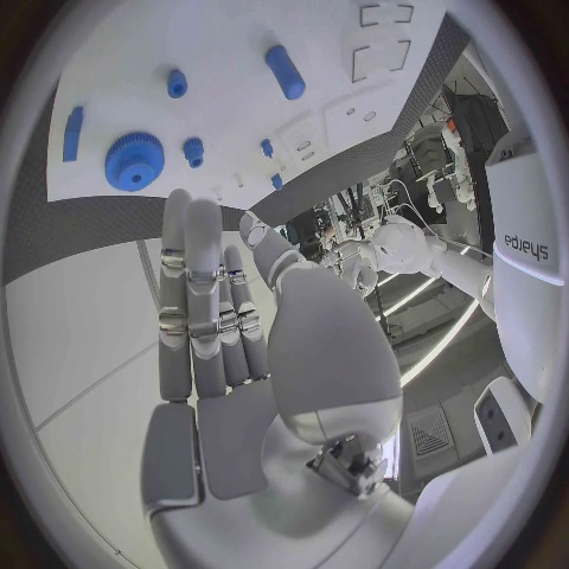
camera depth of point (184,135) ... 11.8 centimetres.
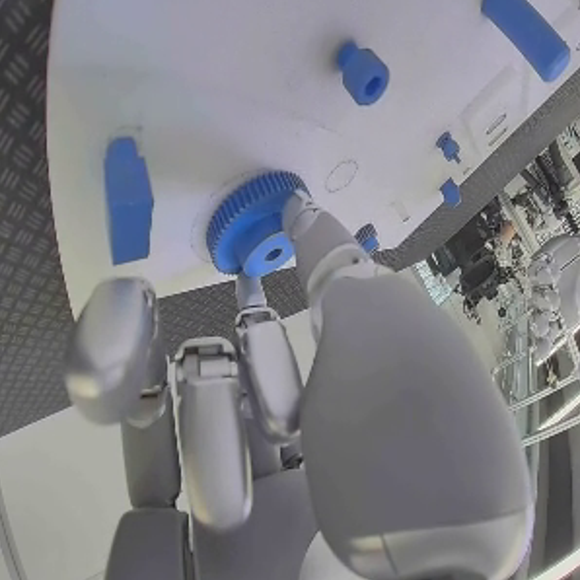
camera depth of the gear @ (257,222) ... 12.4 centimetres.
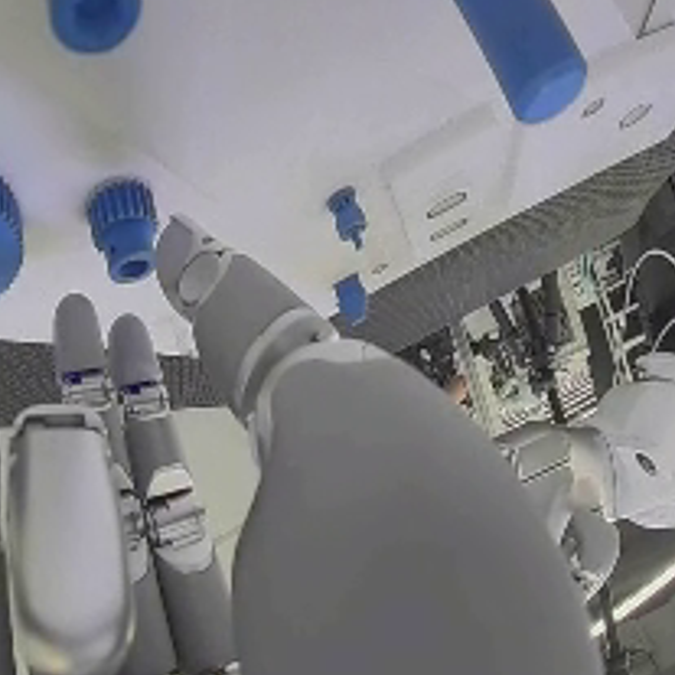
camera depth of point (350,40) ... 11.1 centimetres.
